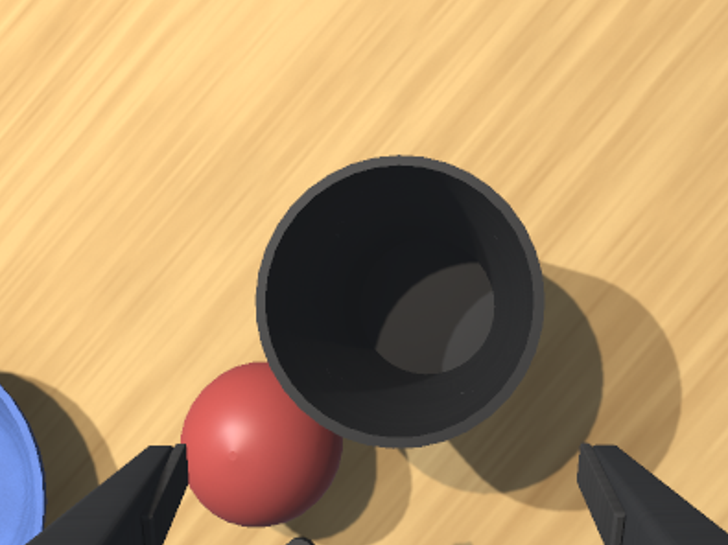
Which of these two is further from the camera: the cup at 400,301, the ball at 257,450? Comparing the ball at 257,450 and the cup at 400,301, the more distant object is the cup.
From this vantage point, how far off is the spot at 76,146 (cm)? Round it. The camera's distance to the spot at 76,146 comes out to 32cm.
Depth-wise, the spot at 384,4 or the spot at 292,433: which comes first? Comparing how far the spot at 384,4 and the spot at 292,433 are from the camera, the nearer is the spot at 292,433.
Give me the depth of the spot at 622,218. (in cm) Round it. The camera sees the spot at 622,218 at a depth of 27cm.
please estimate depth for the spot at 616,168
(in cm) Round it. The spot at 616,168 lies at roughly 27cm from the camera.
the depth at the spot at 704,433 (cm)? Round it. The spot at 704,433 lies at roughly 26cm from the camera.
